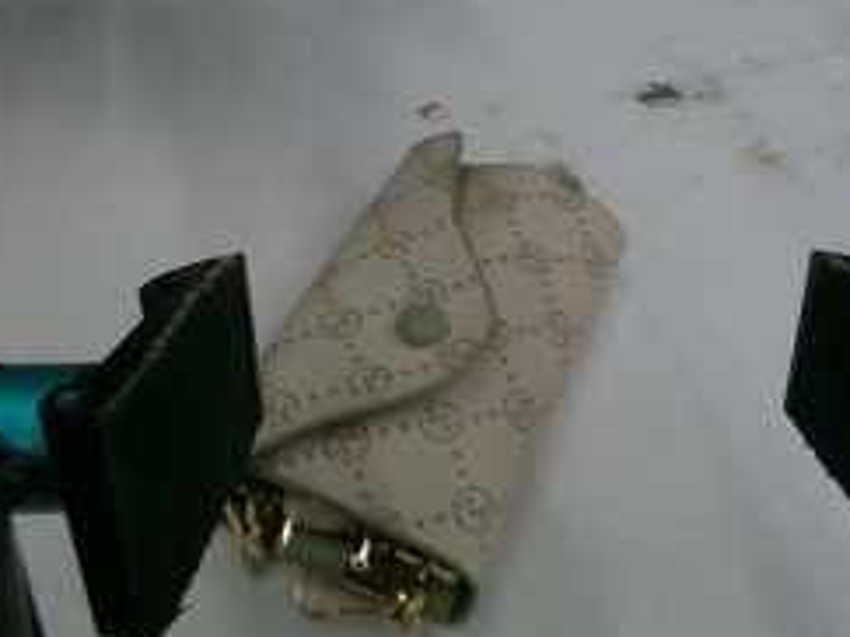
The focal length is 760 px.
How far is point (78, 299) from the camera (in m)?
0.193
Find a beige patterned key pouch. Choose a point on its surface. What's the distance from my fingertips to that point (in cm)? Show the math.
Where the fingertips would meet: at (524, 386), depth: about 11.2 cm
Beige patterned key pouch: at (418, 362), depth: about 14.8 cm
Forward = object depth - fingertip depth = 14.8 - 11.2 = 3.6 cm
Right of the fingertips: about -1.8 cm
Down from the fingertips: about -0.3 cm
Total distance = sqrt(forward^2 + right^2 + down^2) = sqrt(3.6^2 + (-1.8)^2 + (-0.3)^2) = 4.0 cm
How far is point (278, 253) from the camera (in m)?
0.206
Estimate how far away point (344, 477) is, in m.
0.138
